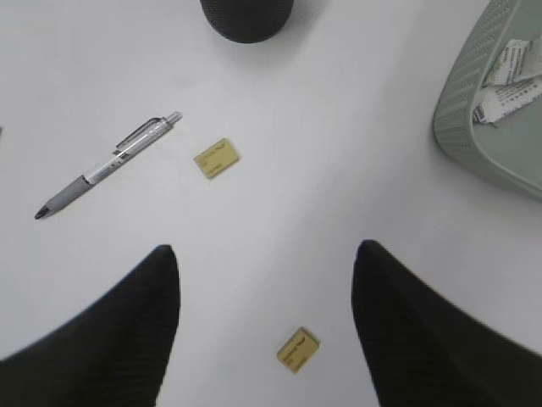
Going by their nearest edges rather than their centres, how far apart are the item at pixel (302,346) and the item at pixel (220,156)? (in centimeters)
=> 15
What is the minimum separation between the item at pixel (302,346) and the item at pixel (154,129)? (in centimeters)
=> 20
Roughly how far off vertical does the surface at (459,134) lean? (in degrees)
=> 8
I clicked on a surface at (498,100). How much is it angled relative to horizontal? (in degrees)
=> 16
